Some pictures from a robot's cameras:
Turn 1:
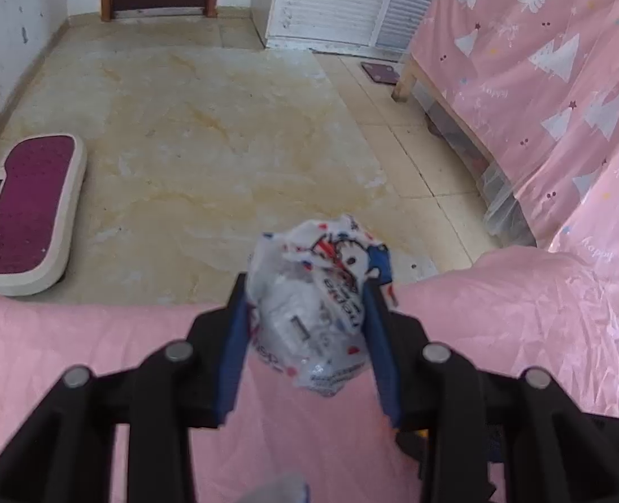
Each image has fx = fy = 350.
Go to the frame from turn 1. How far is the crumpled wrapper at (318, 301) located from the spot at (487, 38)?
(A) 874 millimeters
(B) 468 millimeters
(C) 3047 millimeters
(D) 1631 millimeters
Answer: D
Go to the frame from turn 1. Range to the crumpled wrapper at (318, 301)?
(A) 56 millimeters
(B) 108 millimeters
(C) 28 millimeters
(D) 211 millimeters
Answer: B
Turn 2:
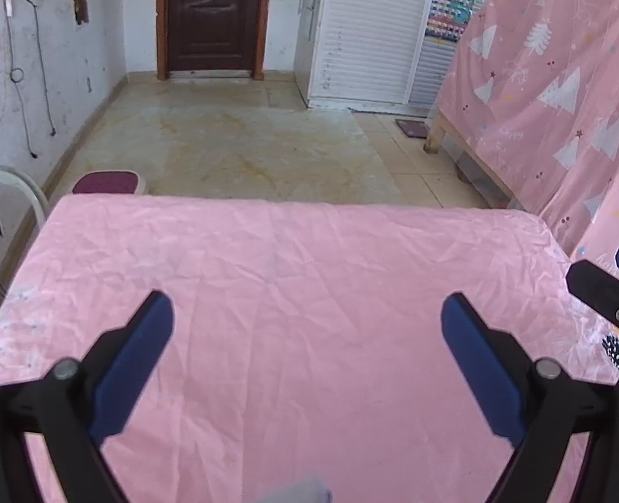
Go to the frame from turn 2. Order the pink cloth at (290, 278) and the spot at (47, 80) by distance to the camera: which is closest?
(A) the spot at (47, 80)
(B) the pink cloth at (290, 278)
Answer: B
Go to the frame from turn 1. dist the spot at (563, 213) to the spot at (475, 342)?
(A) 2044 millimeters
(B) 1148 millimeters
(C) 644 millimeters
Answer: B
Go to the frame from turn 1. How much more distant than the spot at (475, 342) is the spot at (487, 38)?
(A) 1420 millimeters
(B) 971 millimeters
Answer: B
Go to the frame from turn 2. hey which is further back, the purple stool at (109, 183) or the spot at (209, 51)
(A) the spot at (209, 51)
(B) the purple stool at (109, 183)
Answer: A
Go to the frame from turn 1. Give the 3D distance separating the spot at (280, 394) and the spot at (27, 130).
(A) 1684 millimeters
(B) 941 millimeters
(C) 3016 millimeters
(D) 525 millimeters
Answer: A
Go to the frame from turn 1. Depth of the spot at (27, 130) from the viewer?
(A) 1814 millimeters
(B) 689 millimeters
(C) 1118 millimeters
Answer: C
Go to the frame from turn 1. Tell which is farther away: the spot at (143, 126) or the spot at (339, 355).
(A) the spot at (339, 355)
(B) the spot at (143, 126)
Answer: B
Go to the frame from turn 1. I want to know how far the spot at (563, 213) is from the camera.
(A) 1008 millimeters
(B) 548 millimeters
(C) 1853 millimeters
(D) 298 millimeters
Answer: A
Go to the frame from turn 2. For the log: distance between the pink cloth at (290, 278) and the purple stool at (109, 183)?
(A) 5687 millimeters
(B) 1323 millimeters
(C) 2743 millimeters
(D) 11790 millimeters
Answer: B
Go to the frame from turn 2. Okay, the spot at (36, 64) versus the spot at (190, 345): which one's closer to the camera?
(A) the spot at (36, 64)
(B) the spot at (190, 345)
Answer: B
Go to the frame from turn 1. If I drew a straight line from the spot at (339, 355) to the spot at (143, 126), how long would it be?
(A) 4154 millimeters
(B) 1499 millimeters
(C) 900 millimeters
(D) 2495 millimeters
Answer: B
